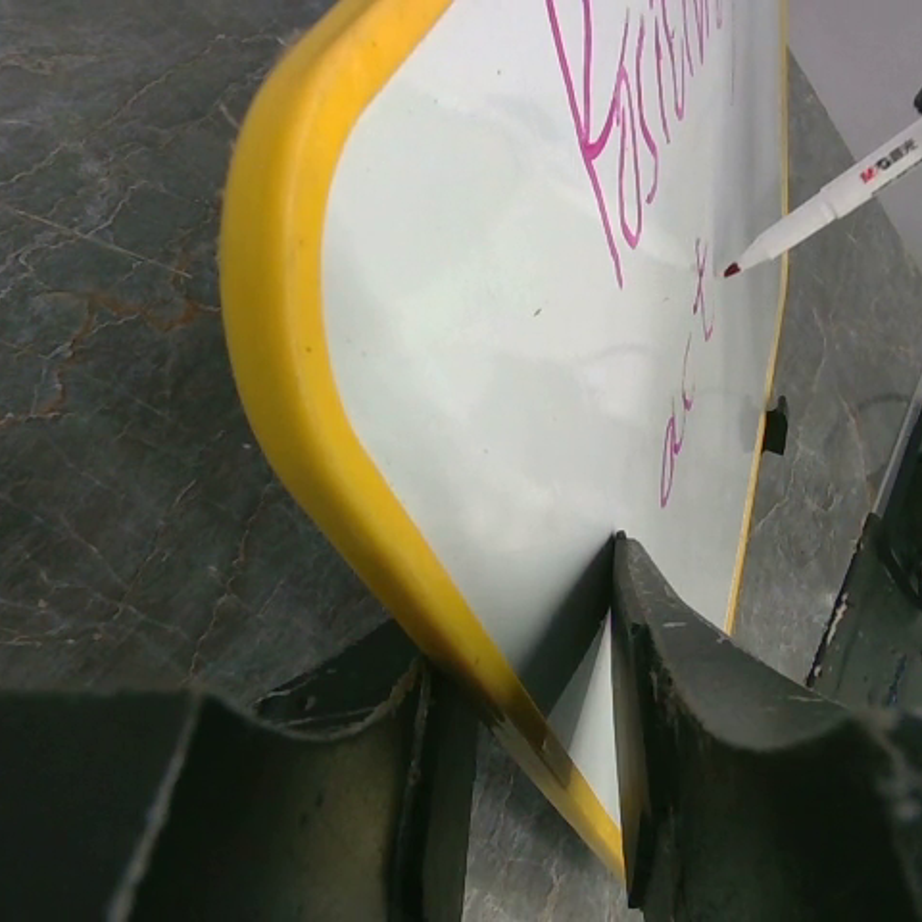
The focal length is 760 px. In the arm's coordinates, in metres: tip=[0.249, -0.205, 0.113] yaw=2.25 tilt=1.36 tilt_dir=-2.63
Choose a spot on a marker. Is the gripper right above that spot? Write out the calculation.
Marker: pixel (853, 196)
Going straight down, the gripper lands at: (543, 561)
Error right in the picture ≈ 0.075 m
Error up in the picture ≈ 0.107 m
Picture right, in the arm's axes = (cos(yaw), sin(yaw)) = (cos(2.25), sin(2.25)) = (-0.628, 0.778)
Picture up, in the arm's axes = (-sin(yaw), cos(yaw)) = (-0.778, -0.628)
Move = error right * picture right + error up * picture up = 0.075 * (-0.628, 0.778) + 0.107 * (-0.778, -0.628) = (-0.130, -0.009) m
Goal = tip + move = (0.249, -0.205) + (-0.130, -0.009) = (0.119, -0.214) m
Distance to move = sqrt((-0.130)^2 + (-0.009)^2) = 0.130 m
Lined up (within 0.02 m)? 0.130 >= 0.02, so no
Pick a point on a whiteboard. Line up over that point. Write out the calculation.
Whiteboard: pixel (550, 365)
Going straight down, the gripper lands at: (543, 561)
Error right in the picture ≈ -0.030 m
Error up in the picture ≈ 0.014 m
Picture right, in the arm's axes = (cos(yaw), sin(yaw)) = (cos(2.25), sin(2.25)) = (-0.628, 0.778)
Picture up, in the arm's axes = (-sin(yaw), cos(yaw)) = (-0.778, -0.628)
Move = error right * picture right + error up * picture up = -0.030 * (-0.628, 0.778) + 0.014 * (-0.778, -0.628) = (0.008, -0.032) m
Goal = tip + move = (0.249, -0.205) + (0.008, -0.032) = (0.257, -0.237) m
Distance to move = sqrt(0.008^2 + (-0.032)^2) = 0.033 m
Lined up before the move (within 0.02 m)? 0.033 >= 0.02, so no
